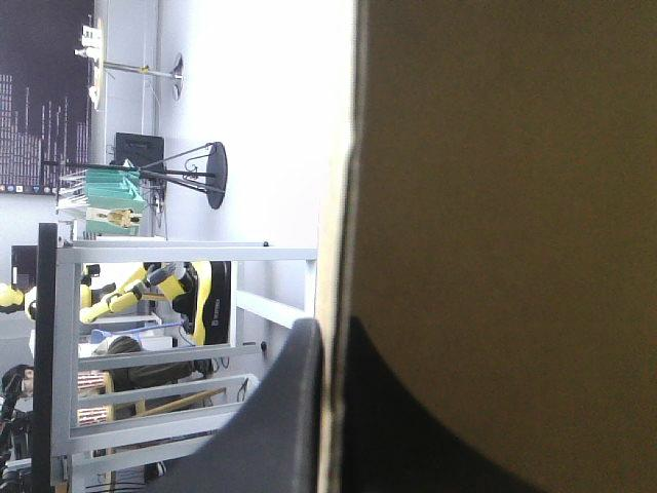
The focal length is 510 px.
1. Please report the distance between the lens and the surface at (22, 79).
I'd estimate 404 cm.
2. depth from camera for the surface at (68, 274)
I'd say 151 cm.
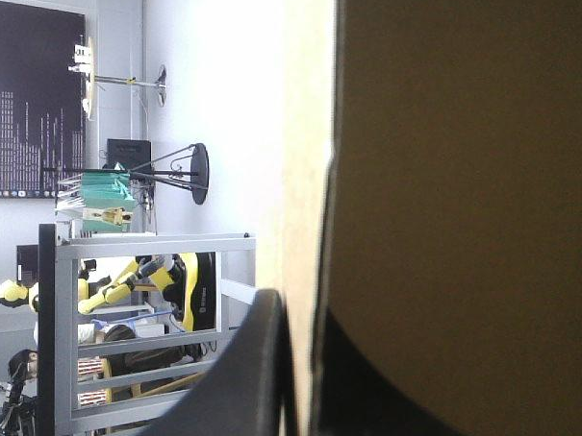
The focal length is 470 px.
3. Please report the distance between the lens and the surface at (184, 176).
I'd estimate 374 cm.
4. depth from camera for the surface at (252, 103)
I'd say 268 cm.
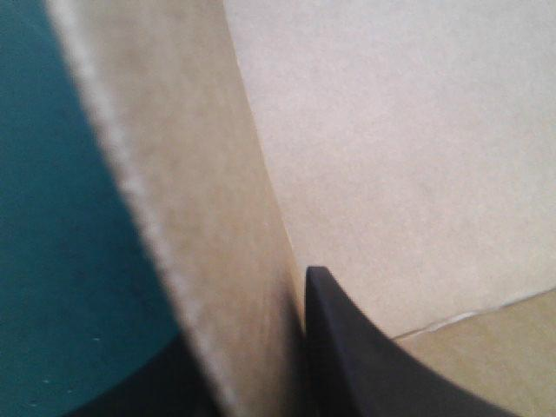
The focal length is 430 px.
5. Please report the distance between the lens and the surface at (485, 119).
I'd estimate 16 cm.
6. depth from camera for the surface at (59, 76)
I'd say 14 cm.
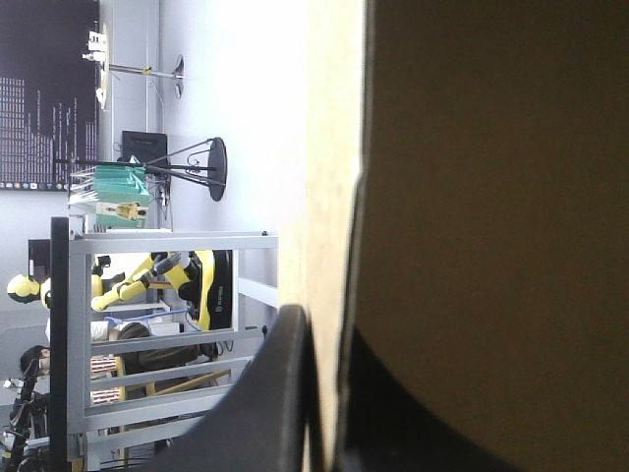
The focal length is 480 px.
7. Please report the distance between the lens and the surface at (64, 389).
I'd estimate 145 cm.
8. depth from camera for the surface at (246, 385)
I'd say 8 cm.
